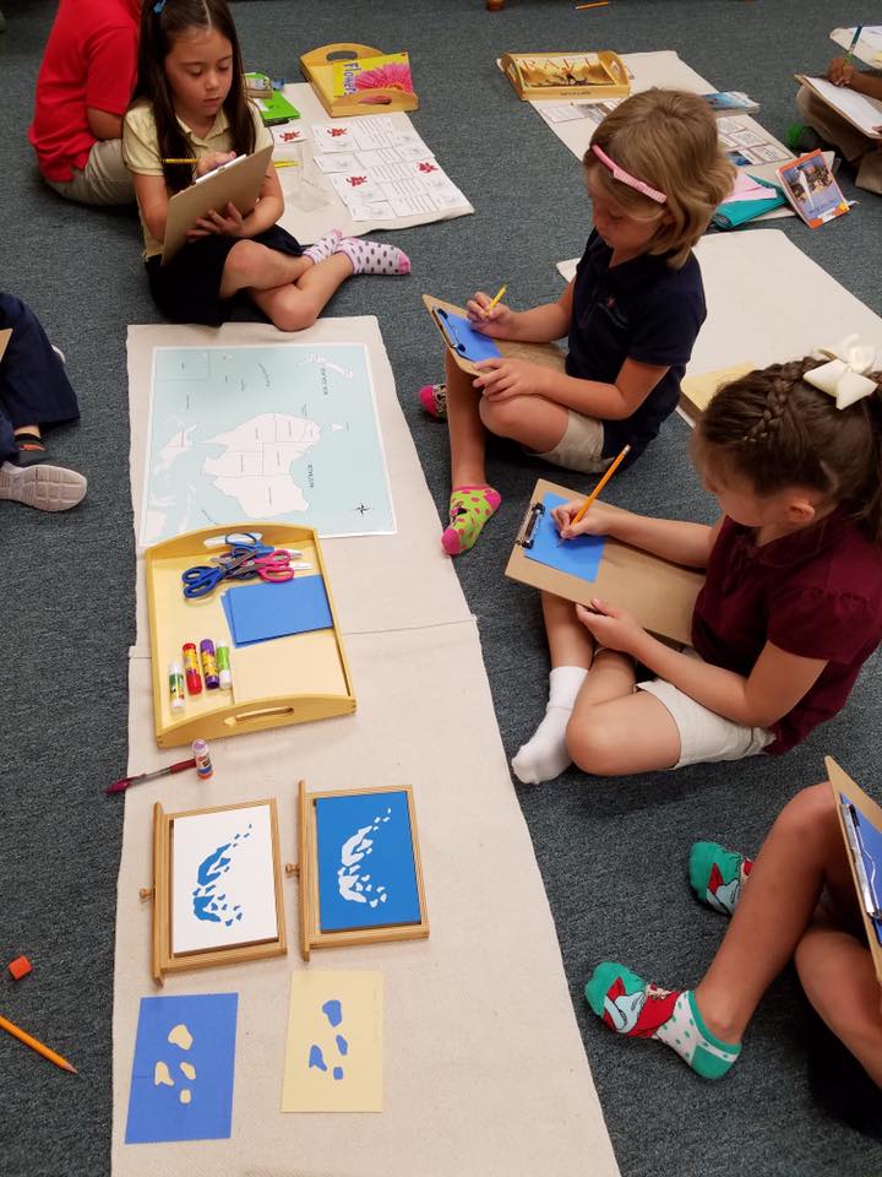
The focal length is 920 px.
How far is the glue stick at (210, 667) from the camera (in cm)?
114.8
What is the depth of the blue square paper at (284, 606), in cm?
121.8
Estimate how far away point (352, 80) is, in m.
2.309
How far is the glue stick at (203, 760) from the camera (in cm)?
107.5
